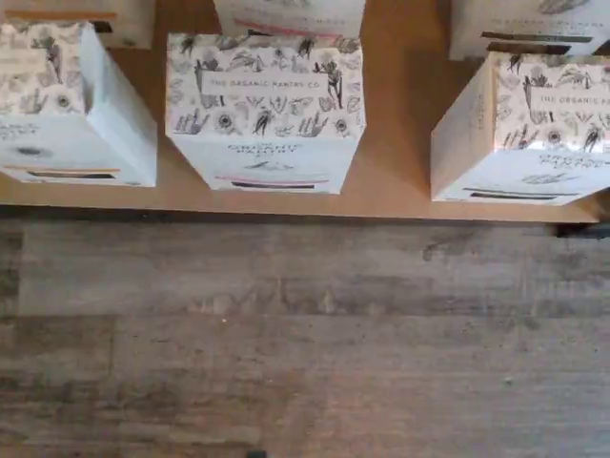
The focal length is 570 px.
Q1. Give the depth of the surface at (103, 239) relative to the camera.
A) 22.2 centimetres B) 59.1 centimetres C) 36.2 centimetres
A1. B

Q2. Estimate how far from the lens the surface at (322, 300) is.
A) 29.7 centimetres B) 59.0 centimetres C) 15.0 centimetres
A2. B

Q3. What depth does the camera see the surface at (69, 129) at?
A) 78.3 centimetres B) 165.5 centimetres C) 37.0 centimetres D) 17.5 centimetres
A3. C

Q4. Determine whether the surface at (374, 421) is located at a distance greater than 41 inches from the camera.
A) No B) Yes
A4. A

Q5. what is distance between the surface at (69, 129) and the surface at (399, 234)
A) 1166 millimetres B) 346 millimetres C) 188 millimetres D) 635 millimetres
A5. B

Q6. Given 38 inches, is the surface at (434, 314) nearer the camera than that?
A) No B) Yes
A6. B

